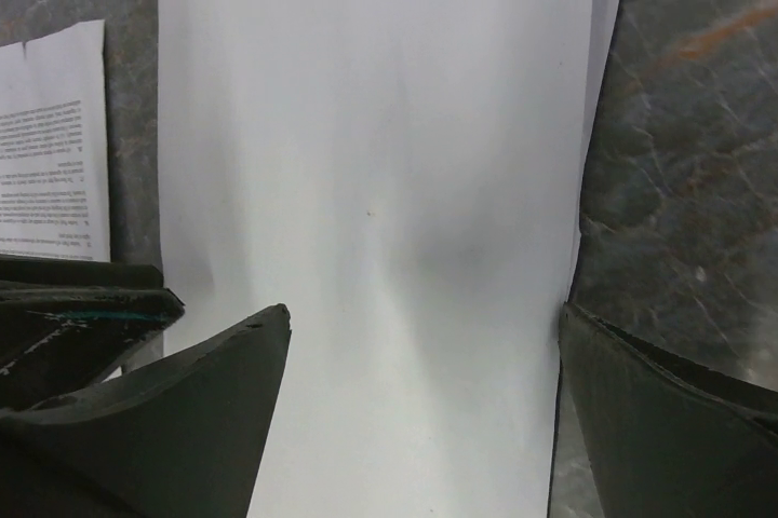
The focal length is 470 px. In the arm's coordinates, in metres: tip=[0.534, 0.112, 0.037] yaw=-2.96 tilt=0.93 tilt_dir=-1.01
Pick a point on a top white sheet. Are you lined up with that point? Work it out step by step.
Top white sheet: pixel (373, 121)
Going straight down, the gripper lands at: (452, 305)
Error right in the image: about -0.031 m
Error up in the image: about 0.069 m
Image right, in the arm's axes = (cos(yaw), sin(yaw)) = (cos(-2.96), sin(-2.96)) = (-0.984, -0.181)
Image up, in the arm's axes = (-sin(yaw), cos(yaw)) = (0.181, -0.984)
Move = error right * image right + error up * image up = -0.031 * (-0.984, -0.181) + 0.069 * (0.181, -0.984) = (0.043, -0.062) m
Goal = tip + move = (0.534, 0.112) + (0.043, -0.062) = (0.577, 0.050) m
Length of the move = sqrt(0.043^2 + (-0.062)^2) = 0.075 m
Lined up (within 0.02 m)? 0.075 >= 0.02, so no
